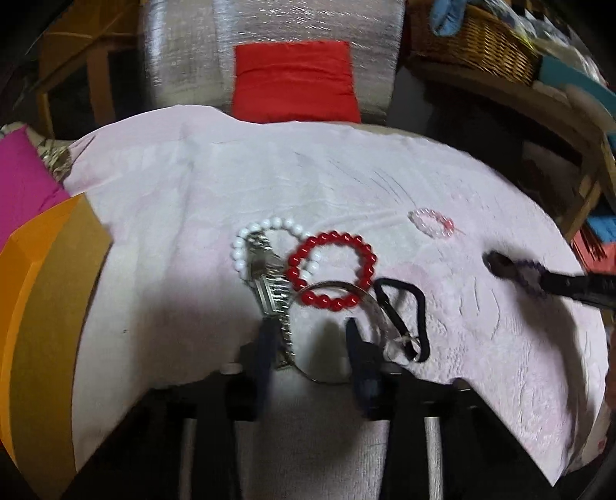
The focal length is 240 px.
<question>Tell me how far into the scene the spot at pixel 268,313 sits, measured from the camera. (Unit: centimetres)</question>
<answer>The spot at pixel 268,313 sits about 14.1 cm away.</answer>
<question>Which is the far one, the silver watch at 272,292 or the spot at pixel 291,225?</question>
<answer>The spot at pixel 291,225 is the farther one.</answer>
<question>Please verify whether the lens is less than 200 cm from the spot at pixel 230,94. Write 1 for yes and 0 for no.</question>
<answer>1</answer>
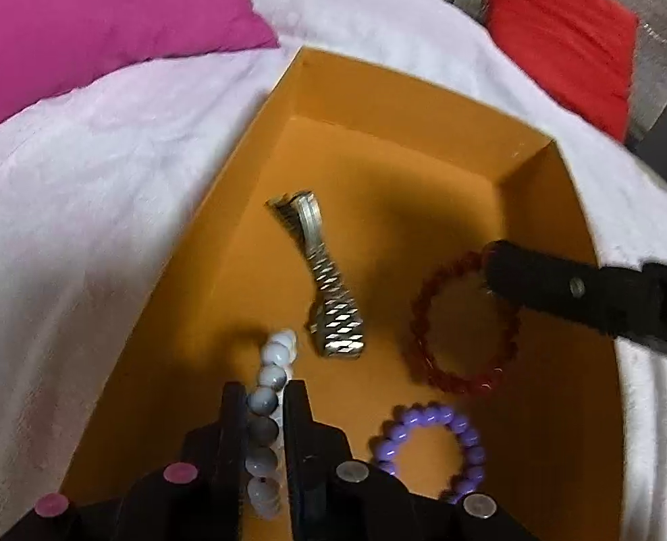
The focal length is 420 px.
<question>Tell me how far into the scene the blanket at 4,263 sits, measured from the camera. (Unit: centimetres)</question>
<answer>The blanket at 4,263 sits about 17.4 cm away.</answer>
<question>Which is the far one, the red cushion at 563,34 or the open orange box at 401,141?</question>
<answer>The red cushion is the farther one.</answer>
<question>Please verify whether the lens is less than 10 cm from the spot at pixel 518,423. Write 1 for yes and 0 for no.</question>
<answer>0</answer>
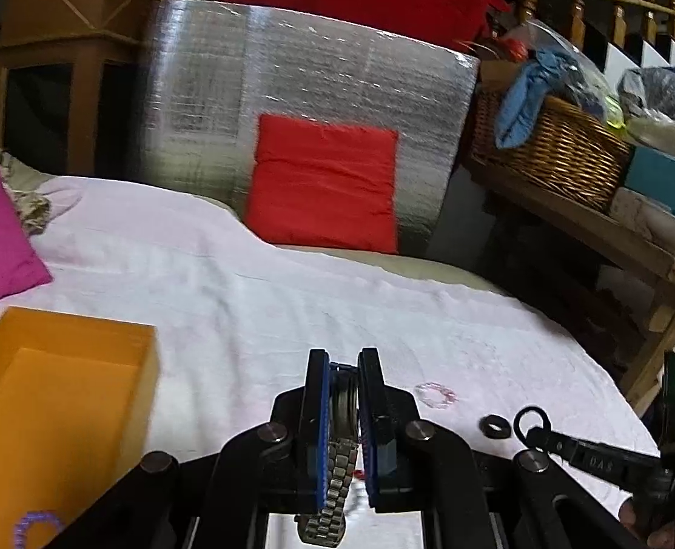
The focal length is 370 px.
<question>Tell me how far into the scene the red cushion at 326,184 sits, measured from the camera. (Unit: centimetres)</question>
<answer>The red cushion at 326,184 sits about 94.9 cm away.</answer>
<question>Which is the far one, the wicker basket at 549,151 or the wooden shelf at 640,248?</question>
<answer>The wicker basket is the farther one.</answer>
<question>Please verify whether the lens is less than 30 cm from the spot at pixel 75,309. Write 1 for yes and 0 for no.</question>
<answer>0</answer>
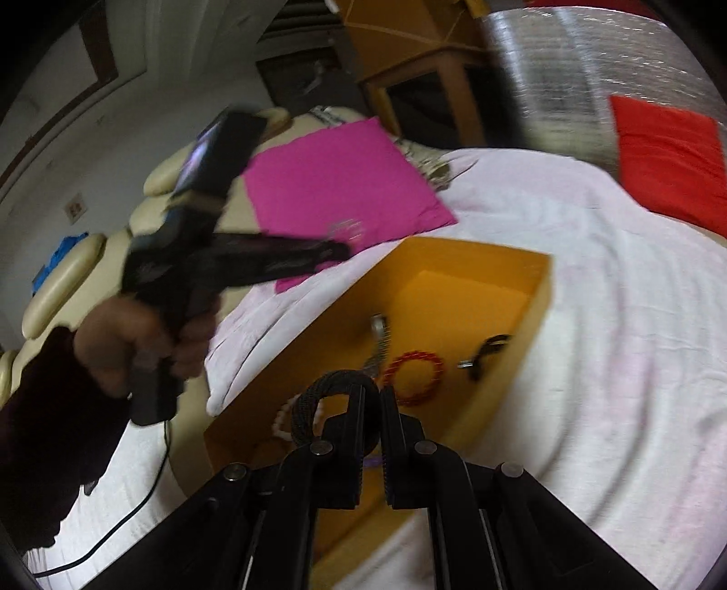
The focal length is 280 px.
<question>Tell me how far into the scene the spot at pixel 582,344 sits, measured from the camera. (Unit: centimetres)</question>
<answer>The spot at pixel 582,344 sits about 21.5 cm away.</answer>
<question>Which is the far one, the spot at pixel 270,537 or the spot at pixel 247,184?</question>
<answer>The spot at pixel 247,184 is the farther one.</answer>
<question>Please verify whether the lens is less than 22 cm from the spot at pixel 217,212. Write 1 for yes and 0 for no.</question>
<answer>1</answer>
